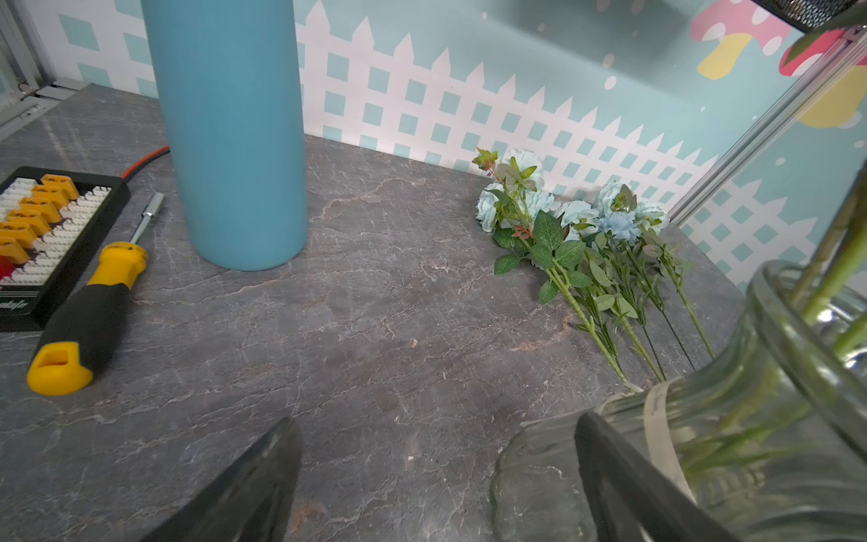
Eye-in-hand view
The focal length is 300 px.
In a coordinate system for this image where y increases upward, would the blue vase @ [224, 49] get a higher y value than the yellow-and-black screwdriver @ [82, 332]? yes
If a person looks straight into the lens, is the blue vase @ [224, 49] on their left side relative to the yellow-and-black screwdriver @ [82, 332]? yes
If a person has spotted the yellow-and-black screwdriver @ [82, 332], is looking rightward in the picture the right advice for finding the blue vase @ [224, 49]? yes
